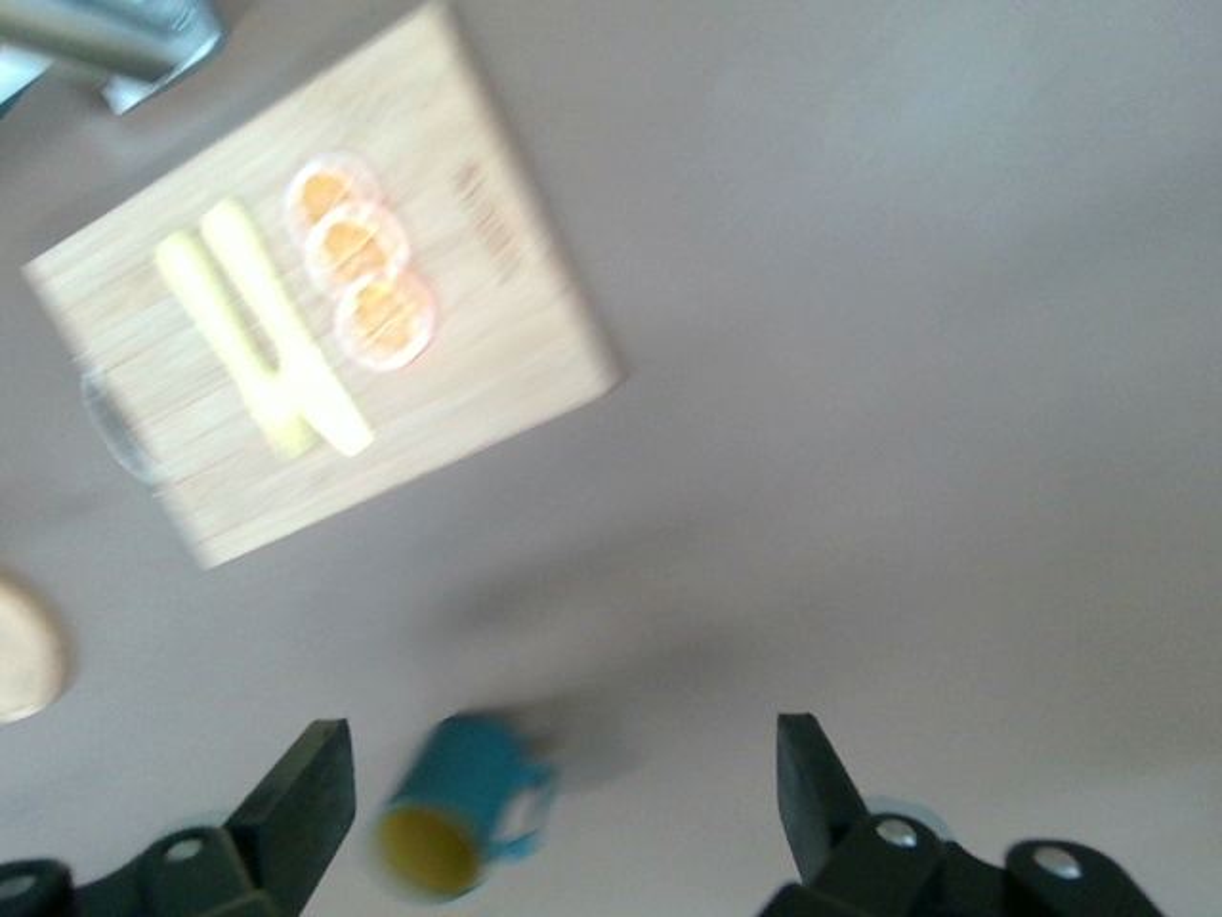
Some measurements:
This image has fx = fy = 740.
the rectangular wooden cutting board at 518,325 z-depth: 45.0 centimeters
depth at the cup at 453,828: 48.3 centimeters
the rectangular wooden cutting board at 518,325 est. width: 23.4 centimeters
